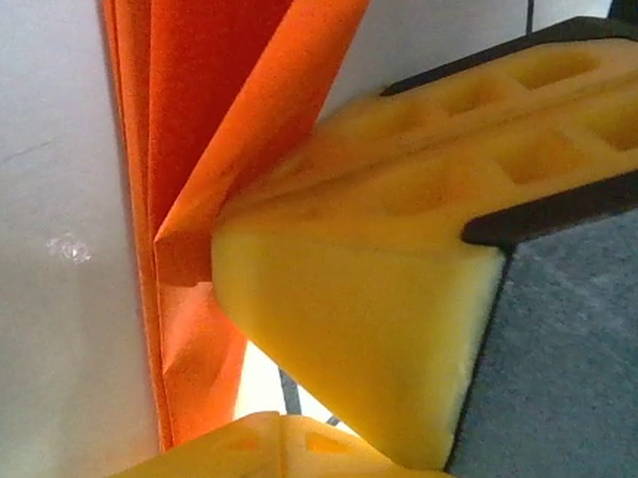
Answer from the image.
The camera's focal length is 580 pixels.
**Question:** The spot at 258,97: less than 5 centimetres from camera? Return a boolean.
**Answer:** False

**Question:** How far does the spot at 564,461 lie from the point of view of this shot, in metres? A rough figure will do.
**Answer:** Approximately 0.07 metres.

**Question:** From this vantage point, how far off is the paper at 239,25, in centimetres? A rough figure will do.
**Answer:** 8 centimetres.

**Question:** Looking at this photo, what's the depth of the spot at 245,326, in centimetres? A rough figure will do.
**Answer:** Approximately 8 centimetres.

